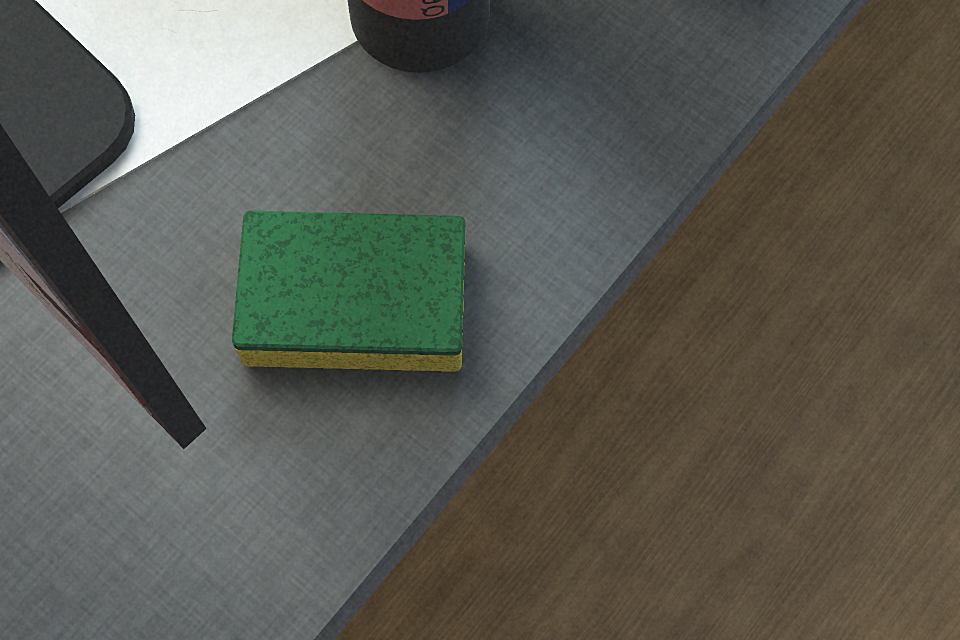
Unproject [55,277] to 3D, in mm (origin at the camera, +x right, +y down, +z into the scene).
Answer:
(-76, -8, 234)

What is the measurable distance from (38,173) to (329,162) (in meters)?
0.115

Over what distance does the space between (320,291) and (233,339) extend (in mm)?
37

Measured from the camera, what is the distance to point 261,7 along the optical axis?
562mm

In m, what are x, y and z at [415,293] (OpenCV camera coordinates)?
(-0.024, -0.010, 0.492)

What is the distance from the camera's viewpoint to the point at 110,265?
1.713 ft

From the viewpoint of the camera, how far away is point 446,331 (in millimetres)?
486

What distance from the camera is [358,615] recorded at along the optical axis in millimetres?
1093

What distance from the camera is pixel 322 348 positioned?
1.589 ft

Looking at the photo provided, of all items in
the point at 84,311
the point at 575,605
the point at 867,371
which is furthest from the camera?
the point at 867,371

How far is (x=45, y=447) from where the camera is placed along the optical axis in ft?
1.627

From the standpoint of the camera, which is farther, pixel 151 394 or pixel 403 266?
pixel 403 266

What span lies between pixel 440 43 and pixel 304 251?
107 mm

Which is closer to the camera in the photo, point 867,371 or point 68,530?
point 68,530

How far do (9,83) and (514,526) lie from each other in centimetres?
68.2

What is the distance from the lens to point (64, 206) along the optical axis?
52.9 centimetres

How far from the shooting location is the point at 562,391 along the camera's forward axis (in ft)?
3.816

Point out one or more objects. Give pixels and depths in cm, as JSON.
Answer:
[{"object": "sponge", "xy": [350, 291], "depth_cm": 49.1}]
